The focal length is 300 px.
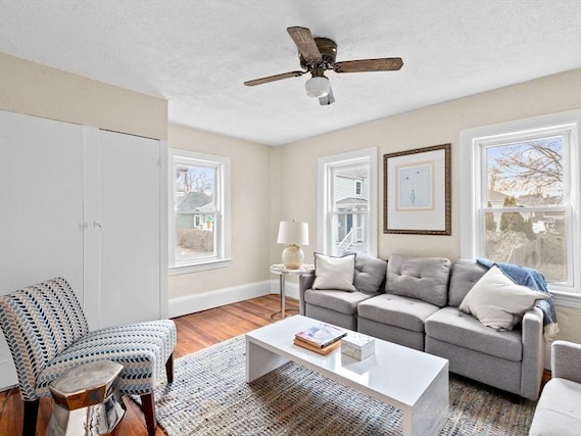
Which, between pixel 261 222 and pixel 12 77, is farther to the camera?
pixel 261 222

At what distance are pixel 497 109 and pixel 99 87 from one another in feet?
12.0

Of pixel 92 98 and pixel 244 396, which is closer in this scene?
pixel 244 396

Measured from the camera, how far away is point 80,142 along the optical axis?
2.49 meters

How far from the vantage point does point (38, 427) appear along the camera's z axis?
1.82 metres

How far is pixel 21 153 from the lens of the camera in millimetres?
2221

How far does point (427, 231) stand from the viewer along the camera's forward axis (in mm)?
3278

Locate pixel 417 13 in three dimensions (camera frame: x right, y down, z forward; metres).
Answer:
(0.76, -1.22, 1.78)

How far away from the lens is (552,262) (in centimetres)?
262

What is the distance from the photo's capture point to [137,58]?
2.25 m

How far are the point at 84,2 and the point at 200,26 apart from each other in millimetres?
637

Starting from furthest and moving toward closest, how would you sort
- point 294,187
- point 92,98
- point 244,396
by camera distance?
point 294,187 > point 92,98 > point 244,396

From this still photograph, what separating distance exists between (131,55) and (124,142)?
83 centimetres

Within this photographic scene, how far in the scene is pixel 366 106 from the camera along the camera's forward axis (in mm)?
3239

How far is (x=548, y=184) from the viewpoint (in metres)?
2.65

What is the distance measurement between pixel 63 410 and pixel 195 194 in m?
2.90

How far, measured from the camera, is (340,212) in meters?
4.20

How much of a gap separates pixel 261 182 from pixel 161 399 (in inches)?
132

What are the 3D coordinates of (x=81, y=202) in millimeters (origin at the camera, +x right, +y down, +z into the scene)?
(-1776, -130, 2490)

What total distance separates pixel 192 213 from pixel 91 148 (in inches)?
64.0

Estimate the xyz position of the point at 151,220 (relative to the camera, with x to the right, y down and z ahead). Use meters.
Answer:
(-1.38, 0.02, 2.93)

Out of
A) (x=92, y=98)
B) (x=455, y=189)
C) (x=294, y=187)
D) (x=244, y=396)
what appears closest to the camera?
(x=244, y=396)

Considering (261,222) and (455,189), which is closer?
(455,189)
